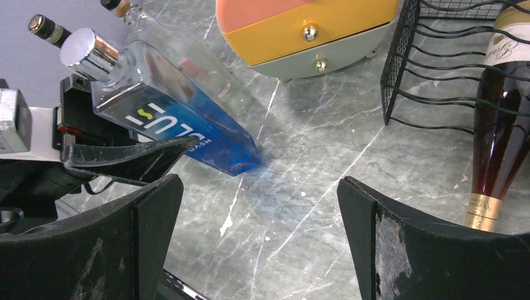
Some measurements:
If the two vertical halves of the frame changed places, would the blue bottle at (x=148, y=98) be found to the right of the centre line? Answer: yes
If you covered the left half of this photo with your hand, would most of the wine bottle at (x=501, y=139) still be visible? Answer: yes
